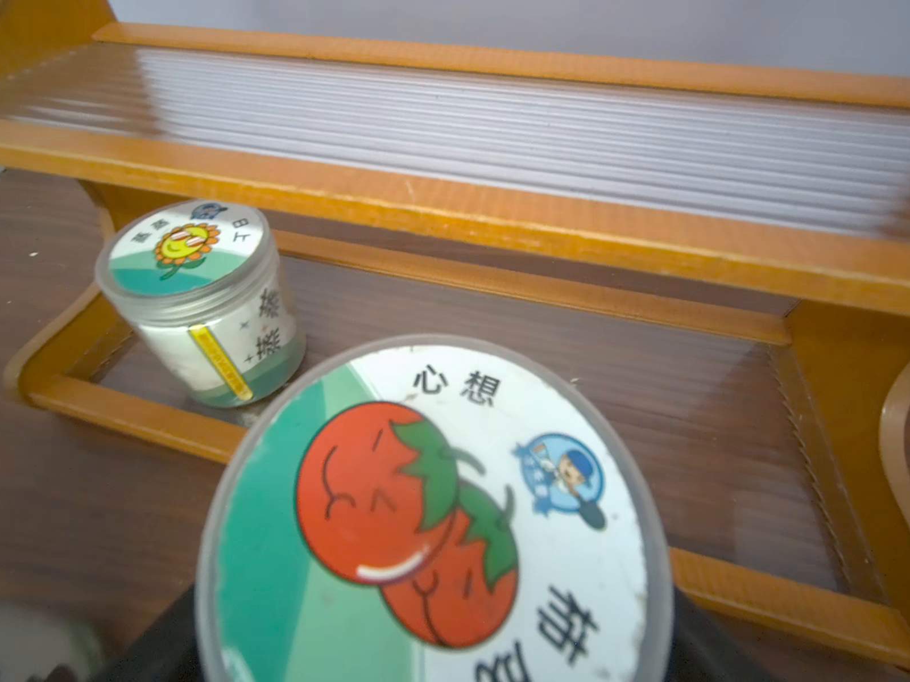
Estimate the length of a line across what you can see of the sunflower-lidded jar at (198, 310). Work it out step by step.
Physical span ≈ 8.2 cm
Edges: (152, 351), (275, 243)
Span in the image = √((275 - 152)² + (351 - 243)²) = 164 px
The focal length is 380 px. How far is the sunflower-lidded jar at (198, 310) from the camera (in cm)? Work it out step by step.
Depth = focal length · physical span / span in the image = 380 · 8.2 / 164 = 19.0 cm
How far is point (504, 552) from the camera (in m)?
0.067
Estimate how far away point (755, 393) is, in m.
0.255
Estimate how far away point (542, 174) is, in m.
0.139
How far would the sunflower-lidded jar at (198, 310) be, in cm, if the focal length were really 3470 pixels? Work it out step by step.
Depth = focal length · physical span / span in the image = 3470 · 8.2 / 164 = 173.5 cm
